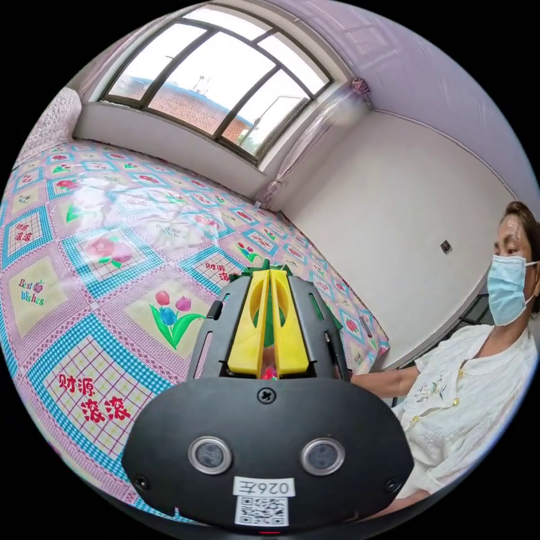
Seen from the camera, which is farther off, the spot at pixel (x=278, y=391) or the spot at pixel (x=263, y=148)?
Answer:
spot at pixel (x=263, y=148)
Seen from the camera, which is farther off, the spot at pixel (x=310, y=257) or the spot at pixel (x=249, y=199)?
Answer:
spot at pixel (x=249, y=199)
Seen from the camera, which is farther off, the spot at pixel (x=340, y=176) or the spot at pixel (x=389, y=174)?
Answer:
spot at pixel (x=340, y=176)
